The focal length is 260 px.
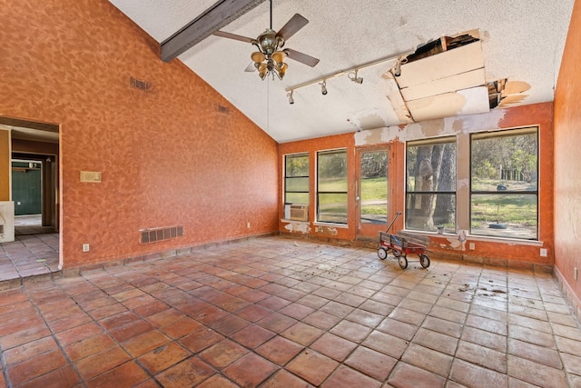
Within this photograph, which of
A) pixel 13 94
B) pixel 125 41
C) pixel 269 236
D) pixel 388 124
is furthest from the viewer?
pixel 269 236

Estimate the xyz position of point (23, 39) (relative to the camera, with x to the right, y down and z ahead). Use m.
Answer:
(-3.51, -2.03, 3.47)

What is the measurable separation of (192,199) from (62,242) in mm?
2151

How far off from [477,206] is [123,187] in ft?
20.5

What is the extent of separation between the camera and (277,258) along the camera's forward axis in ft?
16.1

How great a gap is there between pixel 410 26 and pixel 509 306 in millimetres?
3474

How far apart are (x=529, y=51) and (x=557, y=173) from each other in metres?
1.73

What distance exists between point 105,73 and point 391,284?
5350 millimetres

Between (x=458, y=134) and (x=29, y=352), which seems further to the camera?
(x=458, y=134)

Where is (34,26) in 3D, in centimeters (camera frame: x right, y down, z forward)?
(-344, -225, 355)

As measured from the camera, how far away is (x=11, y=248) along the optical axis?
5191 mm

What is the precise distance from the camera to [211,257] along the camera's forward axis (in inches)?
195

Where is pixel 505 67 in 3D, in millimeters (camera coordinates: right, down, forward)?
(2967, -1744, 3645)

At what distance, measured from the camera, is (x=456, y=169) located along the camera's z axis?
496 cm

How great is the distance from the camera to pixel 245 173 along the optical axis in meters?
6.53

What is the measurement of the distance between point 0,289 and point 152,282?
1.76 meters

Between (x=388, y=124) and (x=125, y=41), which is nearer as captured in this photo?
(x=125, y=41)

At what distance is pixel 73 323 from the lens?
2498 millimetres

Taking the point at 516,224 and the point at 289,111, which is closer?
the point at 516,224

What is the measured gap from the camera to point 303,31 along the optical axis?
3.74 metres

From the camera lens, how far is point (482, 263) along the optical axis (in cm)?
466

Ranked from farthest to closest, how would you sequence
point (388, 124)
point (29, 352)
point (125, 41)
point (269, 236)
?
point (269, 236), point (388, 124), point (125, 41), point (29, 352)

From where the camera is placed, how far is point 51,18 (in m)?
3.67
